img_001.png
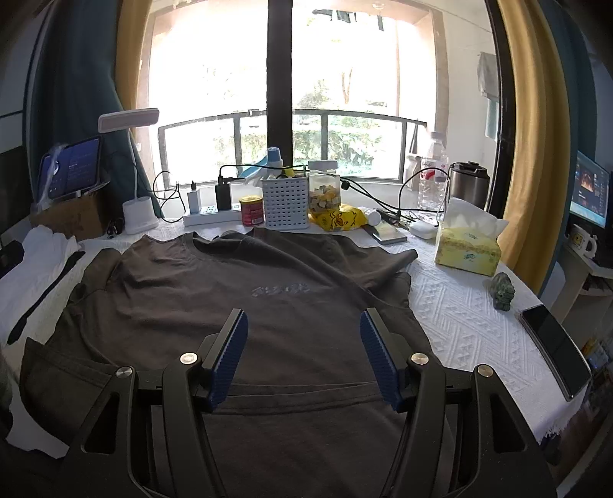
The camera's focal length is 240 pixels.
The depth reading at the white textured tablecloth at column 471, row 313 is 24.9 cm.
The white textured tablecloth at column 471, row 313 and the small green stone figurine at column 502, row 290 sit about 6.1 cm from each other.
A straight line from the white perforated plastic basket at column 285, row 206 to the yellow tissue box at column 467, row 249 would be 35.9 cm long.
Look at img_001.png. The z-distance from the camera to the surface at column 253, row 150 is 191.2 cm.
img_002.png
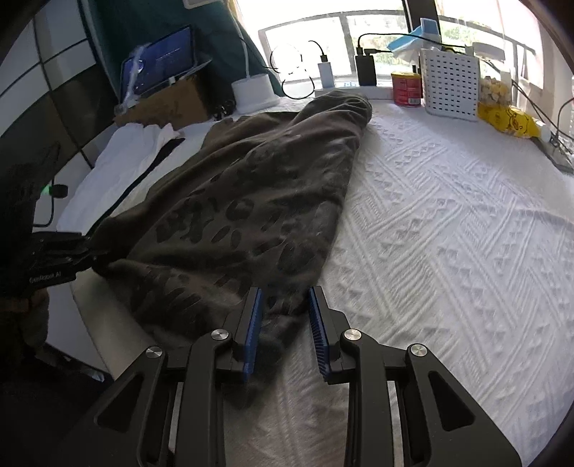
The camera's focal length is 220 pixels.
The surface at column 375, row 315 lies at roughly 11.2 cm from the camera.
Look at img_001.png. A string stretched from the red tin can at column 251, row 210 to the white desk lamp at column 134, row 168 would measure 36.3 cm.
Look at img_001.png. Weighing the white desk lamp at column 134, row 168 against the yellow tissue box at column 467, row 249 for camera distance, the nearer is the yellow tissue box.
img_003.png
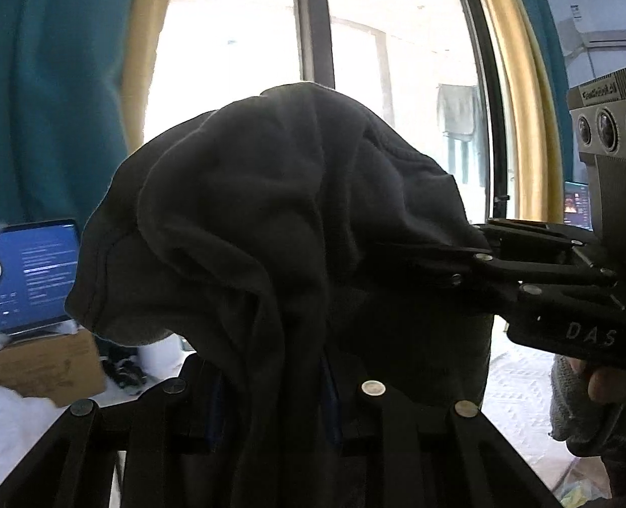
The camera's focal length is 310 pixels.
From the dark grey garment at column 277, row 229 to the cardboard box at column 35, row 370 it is 45.0 cm.
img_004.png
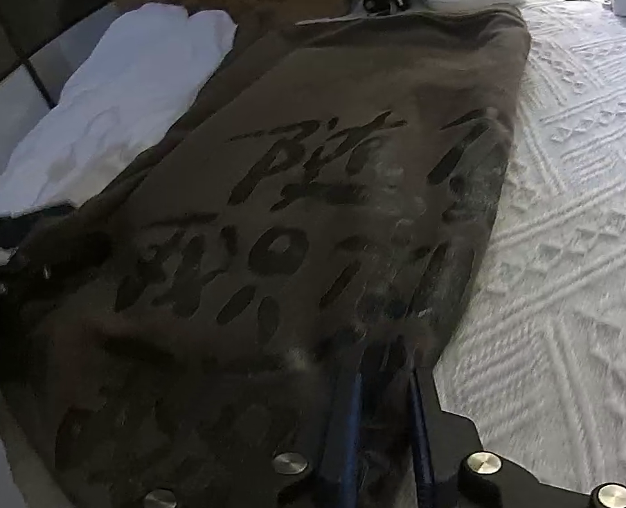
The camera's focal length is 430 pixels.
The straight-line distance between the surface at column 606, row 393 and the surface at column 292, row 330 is 10.0 cm.
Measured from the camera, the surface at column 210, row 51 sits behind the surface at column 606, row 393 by 24.8 cm.
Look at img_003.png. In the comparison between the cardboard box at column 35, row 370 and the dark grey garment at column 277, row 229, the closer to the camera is the dark grey garment.
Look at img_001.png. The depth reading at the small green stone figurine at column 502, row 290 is 23.8 cm.
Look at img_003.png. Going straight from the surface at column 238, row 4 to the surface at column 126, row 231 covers 106.2 cm.
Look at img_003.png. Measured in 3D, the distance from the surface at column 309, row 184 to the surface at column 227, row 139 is 2.9 cm.
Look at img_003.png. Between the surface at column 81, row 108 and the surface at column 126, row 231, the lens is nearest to the surface at column 126, row 231.
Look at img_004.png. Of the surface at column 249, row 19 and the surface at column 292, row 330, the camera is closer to the surface at column 292, row 330.
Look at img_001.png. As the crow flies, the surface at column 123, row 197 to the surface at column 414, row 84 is 246.4 cm.
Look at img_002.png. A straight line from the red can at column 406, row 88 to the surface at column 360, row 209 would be 29.7 cm long.
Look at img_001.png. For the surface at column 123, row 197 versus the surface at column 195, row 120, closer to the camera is the surface at column 123, row 197.
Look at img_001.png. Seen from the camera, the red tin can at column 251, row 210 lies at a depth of 52.3 cm.
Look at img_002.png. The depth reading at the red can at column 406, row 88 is 27.6 cm.
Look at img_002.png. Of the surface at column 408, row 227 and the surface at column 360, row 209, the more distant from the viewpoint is the surface at column 360, row 209.
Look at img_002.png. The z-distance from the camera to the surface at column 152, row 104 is 40.8 cm.
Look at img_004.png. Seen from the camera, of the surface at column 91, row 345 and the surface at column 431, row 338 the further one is the surface at column 91, row 345.
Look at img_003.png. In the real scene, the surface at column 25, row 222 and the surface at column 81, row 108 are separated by 20.7 cm, point to point.
